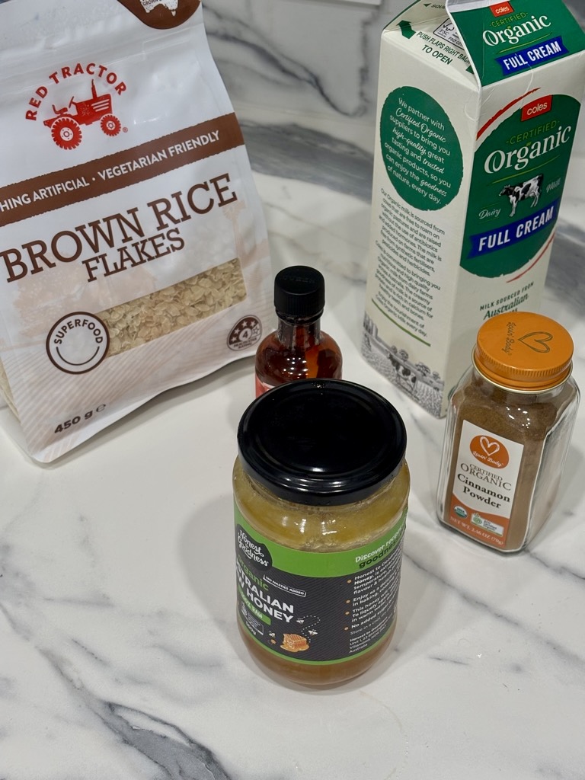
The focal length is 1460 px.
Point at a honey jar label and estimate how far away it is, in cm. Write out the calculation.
Location: (318, 594)
Opposite edges: (238, 591), (397, 597)
Size in the image = √((397 − 238)² + (597 − 591)²) = 159 px
Physical size ≈ 7.3 cm
Depth = focal length × physical size / size in the image = 1460 × 7.3 / 159 = 67.0 cm
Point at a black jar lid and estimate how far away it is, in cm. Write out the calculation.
Location: (321, 442)
Opposite edges: (238, 440), (404, 443)
Size in the image = √((404 − 238)² + (443 − 440)²) = 166 px
Physical size ≈ 7.5 cm
Depth = focal length × physical size / size in the image = 1460 × 7.5 / 166 = 66.0 cm
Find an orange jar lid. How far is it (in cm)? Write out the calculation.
Location: (523, 351)
Opposite edges: (476, 344), (571, 359)
Size in the image = √((571 − 476)² + (359 − 344)²) = 96 px
Physical size ≈ 4.7 cm
Depth = focal length × physical size / size in the image = 1460 × 4.7 / 96 = 71.5 cm
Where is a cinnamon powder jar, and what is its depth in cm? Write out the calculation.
Location: (509, 431)
Opposite edges: (486, 544), (532, 314)
Size in the image = √((532 − 486)² + (544 − 314)²) = 235 px
Physical size ≈ 11.8 cm
Depth = focal length × physical size / size in the image = 1460 × 11.8 / 235 = 73.3 cm
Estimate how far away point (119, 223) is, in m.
0.803
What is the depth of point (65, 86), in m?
0.767
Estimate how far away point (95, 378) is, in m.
0.826
